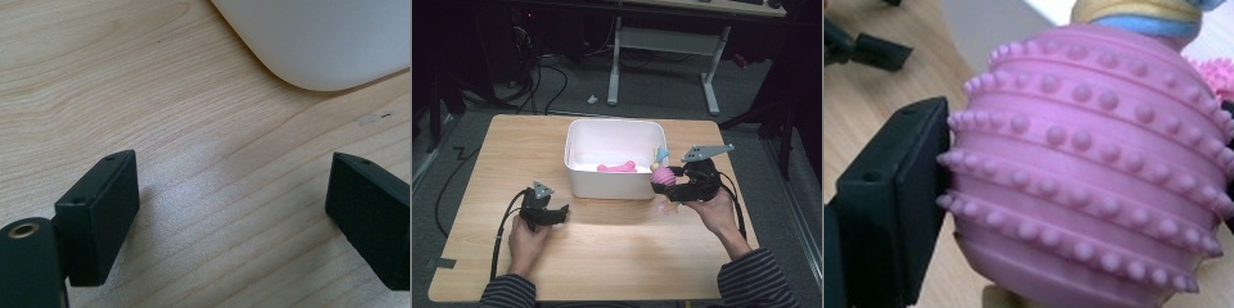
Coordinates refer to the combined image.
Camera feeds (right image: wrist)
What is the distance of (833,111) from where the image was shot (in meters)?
0.347

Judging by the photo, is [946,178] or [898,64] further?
[898,64]

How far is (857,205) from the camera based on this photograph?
70 millimetres

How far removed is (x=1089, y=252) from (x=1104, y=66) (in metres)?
0.029

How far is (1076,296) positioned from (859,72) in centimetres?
33.2

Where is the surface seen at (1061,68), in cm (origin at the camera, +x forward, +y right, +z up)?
(7.7, 0.5, 1.4)

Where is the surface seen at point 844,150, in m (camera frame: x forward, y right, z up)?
(0.330, -0.127, 0.003)

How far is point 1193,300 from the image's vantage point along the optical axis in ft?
0.850

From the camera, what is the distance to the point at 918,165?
78 mm

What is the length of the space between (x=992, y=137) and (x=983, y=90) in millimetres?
11

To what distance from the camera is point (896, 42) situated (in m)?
0.373

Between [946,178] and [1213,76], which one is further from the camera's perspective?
[1213,76]

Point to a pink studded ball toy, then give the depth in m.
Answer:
(1089,172), 0.071 m

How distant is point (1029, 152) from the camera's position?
0.074 metres

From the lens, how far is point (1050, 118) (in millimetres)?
74

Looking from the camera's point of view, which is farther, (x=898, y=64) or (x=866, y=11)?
(x=866, y=11)

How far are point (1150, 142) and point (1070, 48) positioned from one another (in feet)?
0.066

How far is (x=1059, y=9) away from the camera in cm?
37.2
